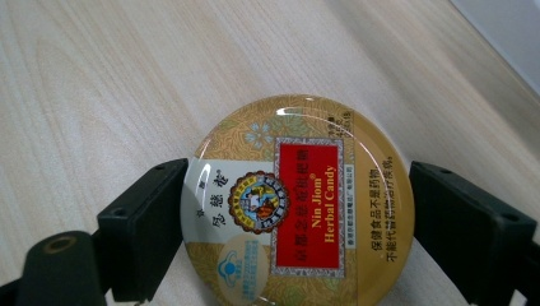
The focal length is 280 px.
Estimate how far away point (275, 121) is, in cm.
8.7
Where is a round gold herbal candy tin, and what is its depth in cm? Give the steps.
Pixel: (298, 207)
Endpoints: (182, 200), (412, 200)
Span in the image = 412 - 182 = 230 px
Physical span ~ 6.6 cm
Distance = focal length * physical span / span in the image = 280 * 6.6 / 230 = 8.0 cm
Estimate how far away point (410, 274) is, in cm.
10.0
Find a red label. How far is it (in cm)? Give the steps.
Pixel: (308, 231)
Endpoints: (307, 266), (310, 144)
Span in the image = sqrt((310 - 307)**2 + (266 - 144)**2) = 122 px
Physical span ~ 3.6 cm
Distance = focal length * physical span / span in the image = 280 * 3.6 / 122 = 8.3 cm
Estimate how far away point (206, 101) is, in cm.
11.5
